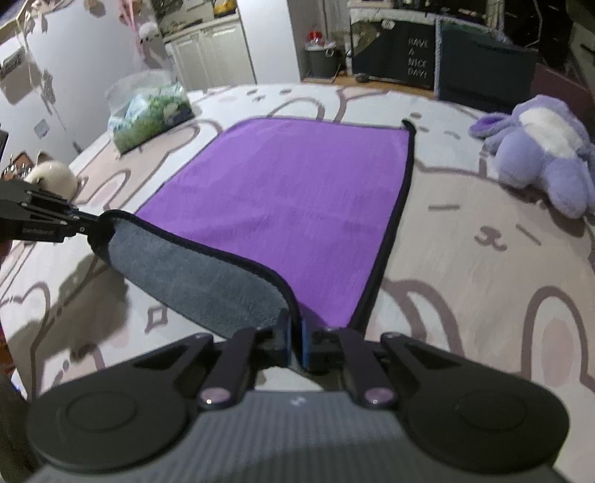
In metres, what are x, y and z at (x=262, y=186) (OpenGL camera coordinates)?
(-0.038, 0.072, -0.296)

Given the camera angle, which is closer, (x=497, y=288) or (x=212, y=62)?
(x=497, y=288)

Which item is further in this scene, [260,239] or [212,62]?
[212,62]

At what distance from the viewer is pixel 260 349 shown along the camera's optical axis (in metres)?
0.090

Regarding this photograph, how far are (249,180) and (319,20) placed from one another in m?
2.307

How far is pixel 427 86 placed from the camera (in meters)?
1.527

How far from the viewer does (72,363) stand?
0.195 m

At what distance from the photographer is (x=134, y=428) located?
4.0cm

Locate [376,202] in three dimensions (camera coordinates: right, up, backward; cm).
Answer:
(7.6, 4.8, -25.8)

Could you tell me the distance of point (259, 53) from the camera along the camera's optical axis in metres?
1.785

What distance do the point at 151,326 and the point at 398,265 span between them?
0.715 ft

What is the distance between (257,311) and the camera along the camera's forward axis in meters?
0.162

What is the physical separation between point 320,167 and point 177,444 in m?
0.299

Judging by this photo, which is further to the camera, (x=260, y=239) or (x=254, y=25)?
(x=254, y=25)

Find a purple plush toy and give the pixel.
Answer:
(543, 155)

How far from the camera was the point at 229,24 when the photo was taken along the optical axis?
5.358 ft

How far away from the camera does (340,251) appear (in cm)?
23.0

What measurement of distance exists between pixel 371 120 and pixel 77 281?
1.510 ft
